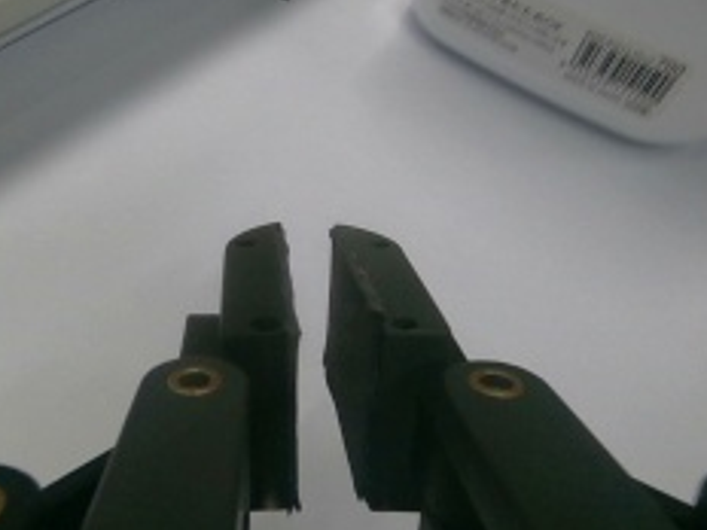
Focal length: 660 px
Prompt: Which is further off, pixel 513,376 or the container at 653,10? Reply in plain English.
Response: Measured from the camera, the farther of pixel 513,376 and the container at 653,10 is the container at 653,10.

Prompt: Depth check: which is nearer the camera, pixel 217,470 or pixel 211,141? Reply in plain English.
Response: From the camera's viewpoint, the closer of pixel 217,470 and pixel 211,141 is pixel 217,470.

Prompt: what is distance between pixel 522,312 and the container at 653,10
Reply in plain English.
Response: The Euclidean distance from pixel 522,312 to the container at 653,10 measures 8.5 centimetres.

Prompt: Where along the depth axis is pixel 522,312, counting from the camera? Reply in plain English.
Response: The camera is separated from pixel 522,312 by 17.3 centimetres.

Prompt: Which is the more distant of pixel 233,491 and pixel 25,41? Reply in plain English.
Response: Of pixel 233,491 and pixel 25,41, the more remote from the camera is pixel 25,41.

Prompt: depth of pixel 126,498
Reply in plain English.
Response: Pixel 126,498 sits 5.7 centimetres from the camera.

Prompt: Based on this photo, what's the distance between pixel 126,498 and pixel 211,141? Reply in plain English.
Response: Pixel 211,141 lies at a distance from pixel 126,498 of about 14.2 centimetres.

